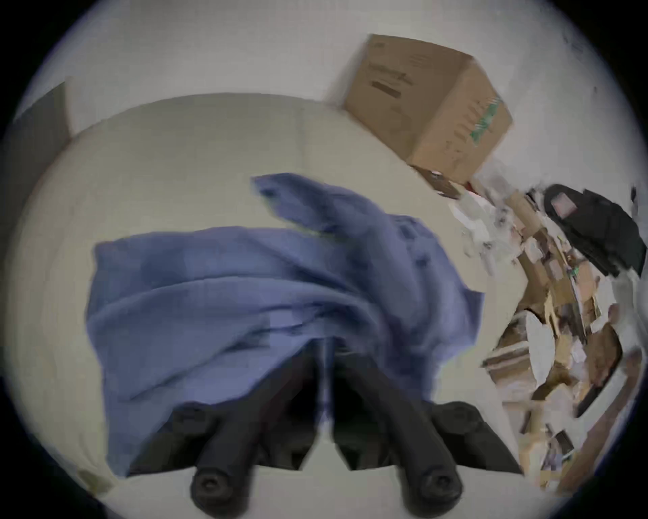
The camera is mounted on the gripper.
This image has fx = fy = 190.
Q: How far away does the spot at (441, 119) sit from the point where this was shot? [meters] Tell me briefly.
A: The distance between the lens and the spot at (441, 119) is 0.443 meters.
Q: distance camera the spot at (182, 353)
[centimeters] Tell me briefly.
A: The spot at (182, 353) sits 13.6 centimeters from the camera.
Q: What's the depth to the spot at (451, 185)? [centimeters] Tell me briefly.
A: The spot at (451, 185) appears at a camera distance of 68.5 centimeters.
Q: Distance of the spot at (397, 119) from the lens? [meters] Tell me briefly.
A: Measured from the camera, the spot at (397, 119) is 0.573 meters away.
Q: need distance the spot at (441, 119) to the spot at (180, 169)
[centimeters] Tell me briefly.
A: Measured point to point, the spot at (441, 119) and the spot at (180, 169) are 73.5 centimeters apart.
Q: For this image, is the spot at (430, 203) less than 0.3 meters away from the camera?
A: No
